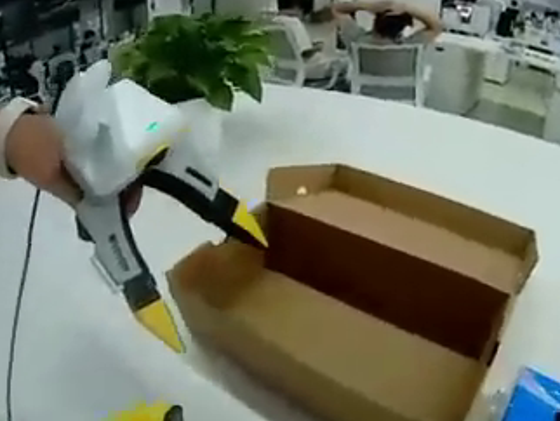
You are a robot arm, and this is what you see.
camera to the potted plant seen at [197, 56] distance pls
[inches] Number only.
26.3
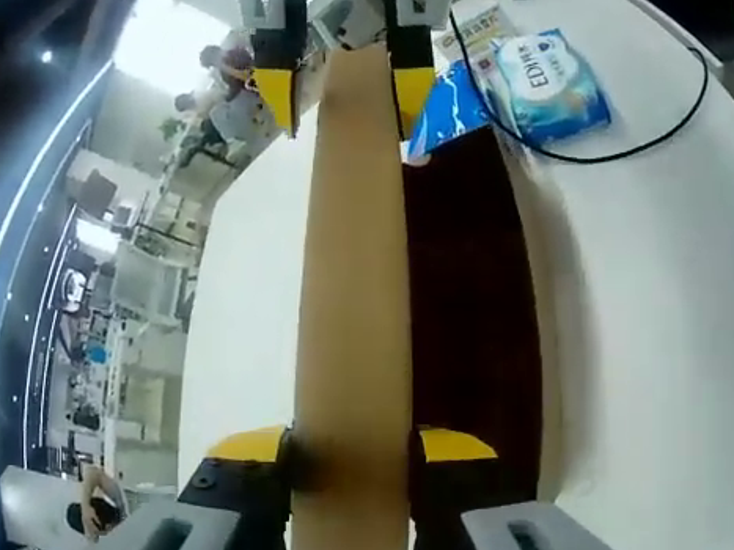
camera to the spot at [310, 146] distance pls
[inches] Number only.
25.5
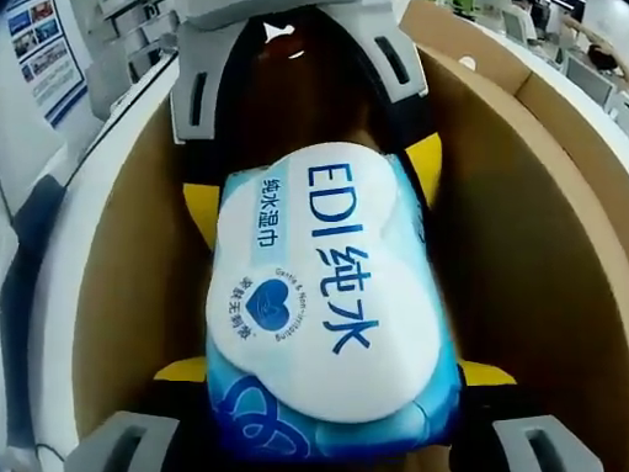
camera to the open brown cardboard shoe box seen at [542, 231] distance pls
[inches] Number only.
2.5
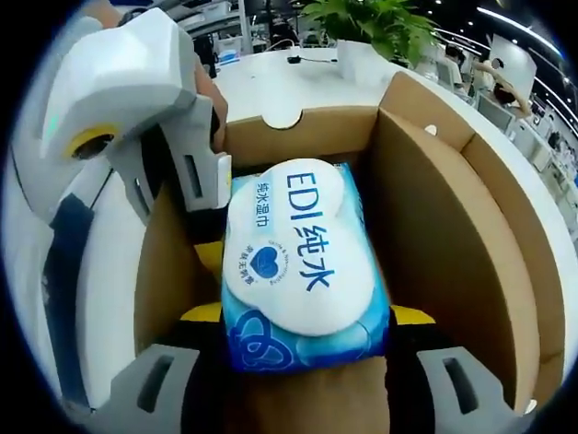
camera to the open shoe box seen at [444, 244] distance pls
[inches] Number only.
3.1
